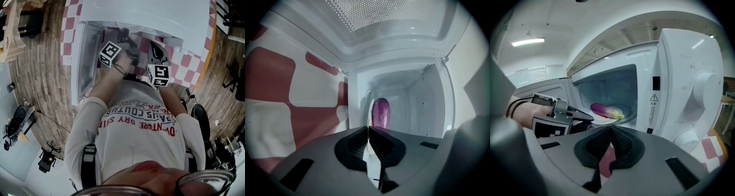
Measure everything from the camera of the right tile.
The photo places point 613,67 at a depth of 11 cm.
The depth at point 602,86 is 43 cm.
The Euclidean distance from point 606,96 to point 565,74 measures 327 cm.
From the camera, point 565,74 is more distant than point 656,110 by 229 cm.
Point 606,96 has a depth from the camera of 47 cm.
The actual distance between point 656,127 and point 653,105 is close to 5 cm.
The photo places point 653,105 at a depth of 9 cm.
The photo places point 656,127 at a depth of 9 cm.
